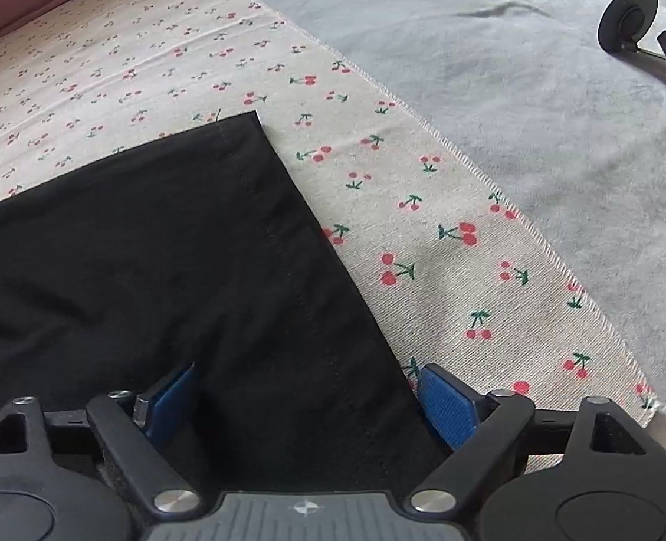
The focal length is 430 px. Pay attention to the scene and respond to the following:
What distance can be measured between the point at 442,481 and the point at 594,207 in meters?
0.18

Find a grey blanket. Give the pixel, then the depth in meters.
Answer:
[510, 47], 0.283 meters

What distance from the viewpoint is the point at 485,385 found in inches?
5.77

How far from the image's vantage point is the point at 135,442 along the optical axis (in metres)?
0.07

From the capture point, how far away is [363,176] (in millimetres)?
210

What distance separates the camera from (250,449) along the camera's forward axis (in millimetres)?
137

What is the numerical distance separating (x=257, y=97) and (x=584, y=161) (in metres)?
0.20

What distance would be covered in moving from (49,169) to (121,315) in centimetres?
14.7

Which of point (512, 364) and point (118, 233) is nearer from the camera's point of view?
point (512, 364)

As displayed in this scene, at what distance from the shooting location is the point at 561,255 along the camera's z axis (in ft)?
0.58

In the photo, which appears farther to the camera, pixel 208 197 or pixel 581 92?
pixel 581 92

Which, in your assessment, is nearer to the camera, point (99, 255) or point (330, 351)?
point (330, 351)

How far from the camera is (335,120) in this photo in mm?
237

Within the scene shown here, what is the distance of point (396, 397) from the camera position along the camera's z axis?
5.66 inches

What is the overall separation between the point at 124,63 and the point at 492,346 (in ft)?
1.13

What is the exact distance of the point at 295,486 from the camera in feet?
0.43

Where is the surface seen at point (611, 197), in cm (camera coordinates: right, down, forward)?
(14.5, -3.7, 19.4)

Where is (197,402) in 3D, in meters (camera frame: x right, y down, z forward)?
(-0.047, 0.046, 0.144)
